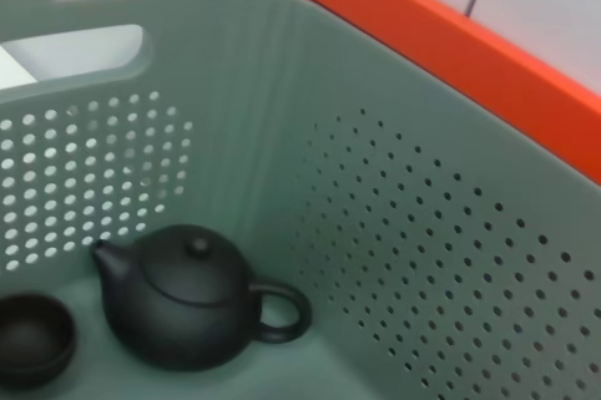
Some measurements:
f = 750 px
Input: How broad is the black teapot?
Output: The black teapot is approximately 8.7 cm in width.
